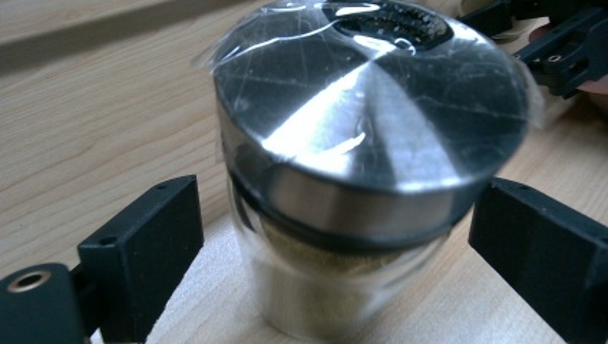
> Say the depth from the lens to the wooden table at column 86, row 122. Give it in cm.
19.1 centimeters
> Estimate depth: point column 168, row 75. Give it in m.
0.221 meters
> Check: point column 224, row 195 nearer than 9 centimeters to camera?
No
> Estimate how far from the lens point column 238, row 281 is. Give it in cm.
14.6 centimeters
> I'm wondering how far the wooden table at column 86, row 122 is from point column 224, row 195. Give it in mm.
102 millimeters
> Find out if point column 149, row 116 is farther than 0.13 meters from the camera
Yes
